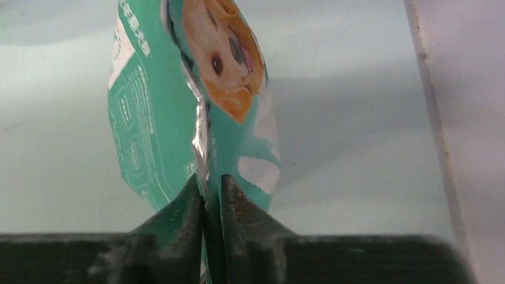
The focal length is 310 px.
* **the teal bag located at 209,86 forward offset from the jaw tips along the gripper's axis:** 2.7in
